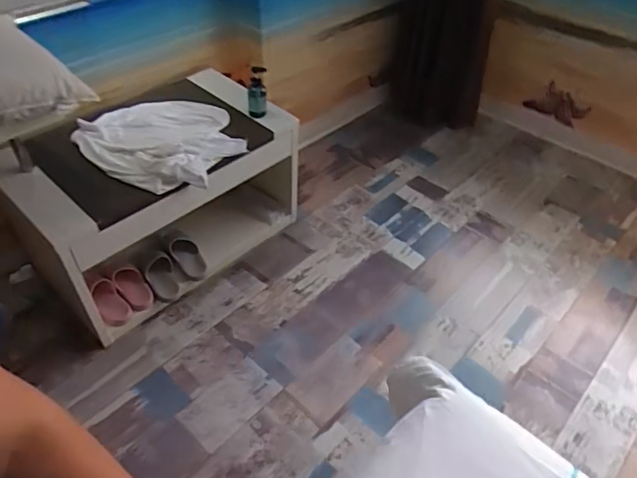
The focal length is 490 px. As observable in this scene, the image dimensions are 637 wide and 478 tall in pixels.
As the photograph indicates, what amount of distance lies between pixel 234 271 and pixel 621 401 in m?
1.267

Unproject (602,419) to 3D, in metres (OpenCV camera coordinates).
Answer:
(0.824, 0.525, 1.435)

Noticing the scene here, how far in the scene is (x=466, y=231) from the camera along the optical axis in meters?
1.962

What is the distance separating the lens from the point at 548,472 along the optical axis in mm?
820

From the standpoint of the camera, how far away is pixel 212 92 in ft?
5.215

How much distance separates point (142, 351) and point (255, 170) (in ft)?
2.135

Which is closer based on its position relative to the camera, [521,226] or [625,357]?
[625,357]

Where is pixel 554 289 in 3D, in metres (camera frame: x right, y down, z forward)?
(0.842, 0.182, 1.765)

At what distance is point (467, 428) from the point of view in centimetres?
87.6

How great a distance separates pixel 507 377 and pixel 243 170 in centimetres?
102.1

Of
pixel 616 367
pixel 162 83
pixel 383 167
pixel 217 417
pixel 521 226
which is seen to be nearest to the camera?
pixel 217 417

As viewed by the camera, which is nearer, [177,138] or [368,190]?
[177,138]

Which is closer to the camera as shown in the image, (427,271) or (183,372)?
(183,372)

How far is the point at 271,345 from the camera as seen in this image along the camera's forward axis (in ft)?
5.075

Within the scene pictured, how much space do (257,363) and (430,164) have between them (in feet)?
3.942

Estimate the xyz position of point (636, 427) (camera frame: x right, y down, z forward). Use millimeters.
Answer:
(901, 534, 1403)

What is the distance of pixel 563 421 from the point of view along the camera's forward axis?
142.7 centimetres

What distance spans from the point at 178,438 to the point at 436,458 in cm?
78.6

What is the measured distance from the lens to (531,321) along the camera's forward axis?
1619mm

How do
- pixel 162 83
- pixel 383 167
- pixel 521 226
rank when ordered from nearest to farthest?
pixel 162 83, pixel 521 226, pixel 383 167

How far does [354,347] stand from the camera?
5.135 feet

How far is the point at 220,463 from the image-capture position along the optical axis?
1.275 metres

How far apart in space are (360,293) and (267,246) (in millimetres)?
396
